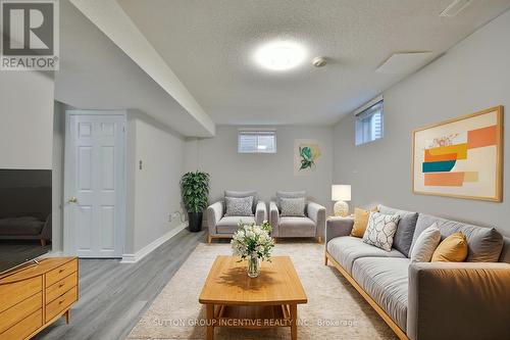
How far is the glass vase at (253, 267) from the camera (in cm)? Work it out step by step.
Opposite edges: (255, 256), (252, 278)
Real span ≈ 19.3 cm
Apparent span = √((255 - 252)² + (278 - 256)²) = 22 px
Focal length ≈ 240 px
Distance from the camera = focal length × real span / apparent span = 240 × 19.3 / 22 = 210.5 cm
